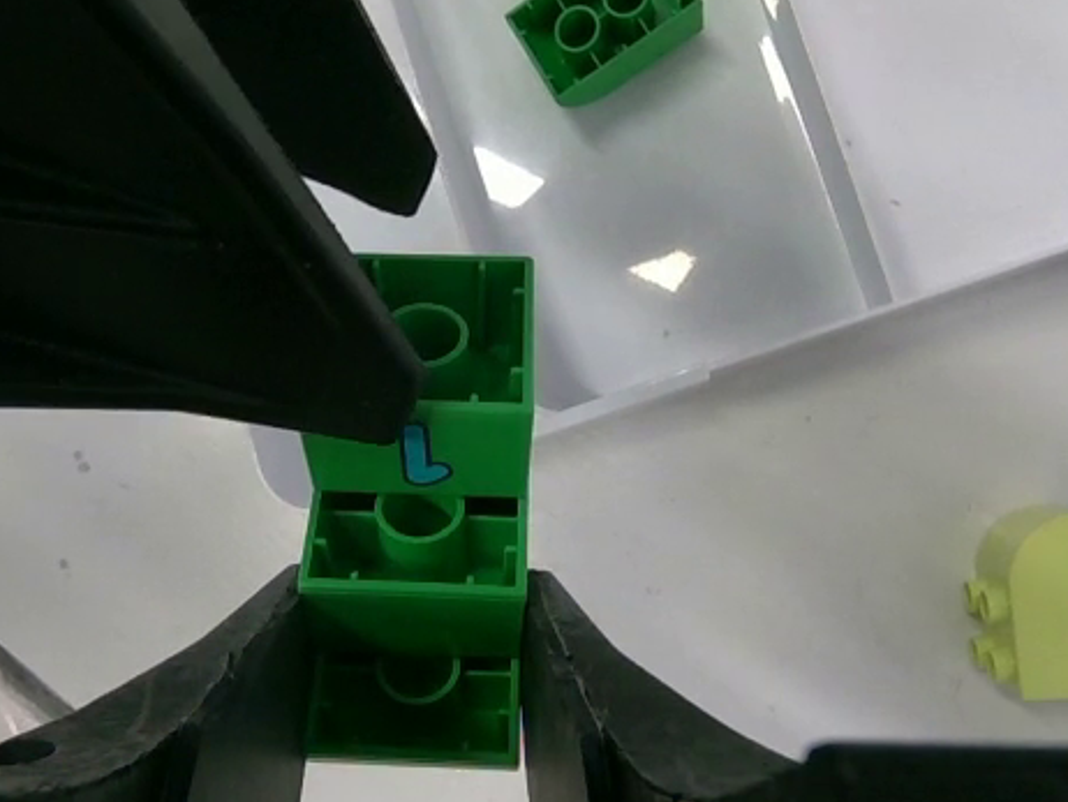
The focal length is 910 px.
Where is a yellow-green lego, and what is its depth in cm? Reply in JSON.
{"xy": [1029, 595], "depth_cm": 23.2}
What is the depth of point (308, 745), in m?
0.133
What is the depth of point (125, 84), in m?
0.078
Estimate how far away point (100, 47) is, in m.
0.075
